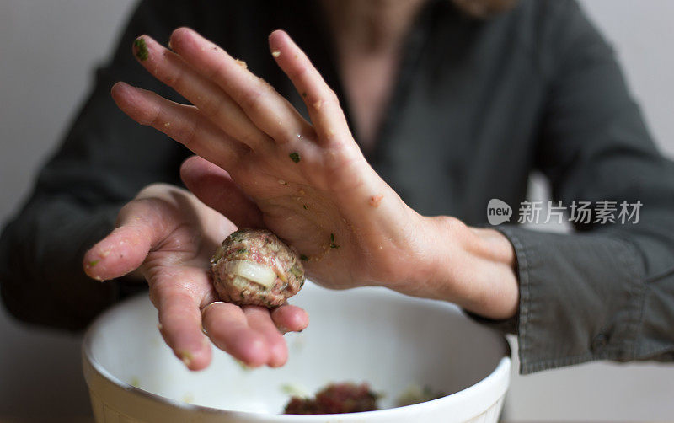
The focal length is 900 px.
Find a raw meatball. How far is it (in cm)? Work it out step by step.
Position in the image: (256, 269)
Endpoints: (211, 262), (303, 276)
Apparent size = √((303 − 211)² + (276 − 262)²) = 93 px
True size ≈ 4.2 cm
Distance = focal length × true size ÷ apparent size = 900 × 4.2 ÷ 93 = 40.6 cm
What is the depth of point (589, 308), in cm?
46.8
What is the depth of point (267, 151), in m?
0.38
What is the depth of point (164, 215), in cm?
40.8
